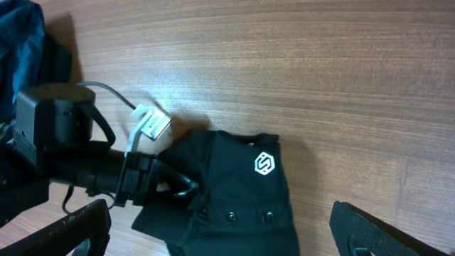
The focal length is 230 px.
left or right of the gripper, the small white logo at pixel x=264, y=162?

Right.

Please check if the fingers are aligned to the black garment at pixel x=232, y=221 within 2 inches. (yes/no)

No.

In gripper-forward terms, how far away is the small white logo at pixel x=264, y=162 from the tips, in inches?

About 6 inches.

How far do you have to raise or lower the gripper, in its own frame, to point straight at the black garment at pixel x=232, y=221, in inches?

Down: 5 inches.

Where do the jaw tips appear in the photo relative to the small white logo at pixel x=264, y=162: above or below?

Below.

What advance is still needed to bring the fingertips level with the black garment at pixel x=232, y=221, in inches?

About 5 inches.

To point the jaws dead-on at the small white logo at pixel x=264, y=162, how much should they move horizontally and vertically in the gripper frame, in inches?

Right: 2 inches, then down: 3 inches.

